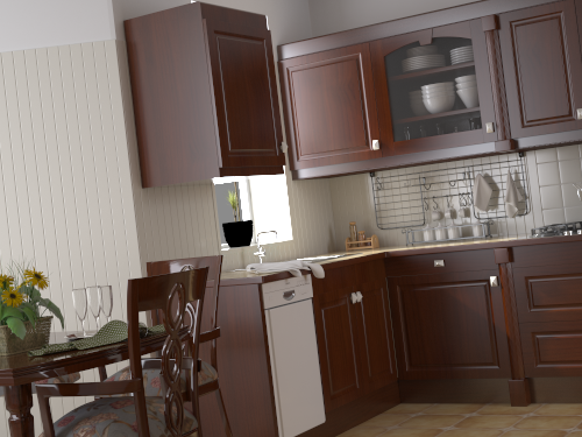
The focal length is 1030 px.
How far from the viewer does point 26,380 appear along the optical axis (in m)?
2.52

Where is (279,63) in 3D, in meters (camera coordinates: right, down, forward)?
(-0.06, -0.88, 5.86)

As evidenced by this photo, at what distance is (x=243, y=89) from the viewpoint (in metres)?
4.69

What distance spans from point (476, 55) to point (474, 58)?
0.07ft

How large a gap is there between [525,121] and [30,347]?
3.09 metres

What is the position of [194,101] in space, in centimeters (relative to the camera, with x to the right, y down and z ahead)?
(-43, -52, 453)

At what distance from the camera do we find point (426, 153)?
5459 millimetres

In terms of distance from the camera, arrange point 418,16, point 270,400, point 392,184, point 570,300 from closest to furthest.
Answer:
point 270,400, point 570,300, point 418,16, point 392,184

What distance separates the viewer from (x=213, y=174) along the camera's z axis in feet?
14.8

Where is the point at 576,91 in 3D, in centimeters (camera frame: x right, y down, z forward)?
(138, -62, 503)

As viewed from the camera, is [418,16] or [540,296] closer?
[540,296]

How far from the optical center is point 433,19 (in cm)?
539

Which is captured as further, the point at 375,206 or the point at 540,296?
the point at 375,206

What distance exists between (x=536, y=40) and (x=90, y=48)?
218 centimetres

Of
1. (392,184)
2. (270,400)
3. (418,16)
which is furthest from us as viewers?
(392,184)

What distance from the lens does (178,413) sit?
2.72m

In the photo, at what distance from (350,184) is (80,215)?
205 cm

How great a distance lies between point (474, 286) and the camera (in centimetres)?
523

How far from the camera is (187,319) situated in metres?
4.59

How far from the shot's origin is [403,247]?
18.5ft

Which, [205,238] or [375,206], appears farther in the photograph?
[375,206]

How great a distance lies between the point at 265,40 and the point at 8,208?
144cm

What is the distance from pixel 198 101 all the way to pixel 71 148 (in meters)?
0.63
